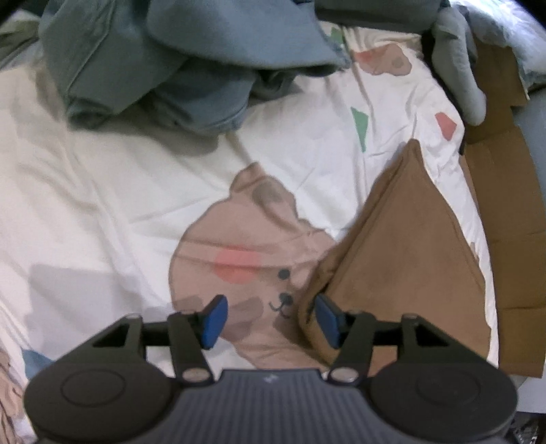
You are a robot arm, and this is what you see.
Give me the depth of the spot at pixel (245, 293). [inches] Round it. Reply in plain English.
Looks like 8 inches.

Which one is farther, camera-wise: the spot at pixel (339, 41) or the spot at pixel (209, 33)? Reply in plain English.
The farther one is the spot at pixel (339, 41).

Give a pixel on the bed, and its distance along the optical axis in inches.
(102, 191), 6 inches

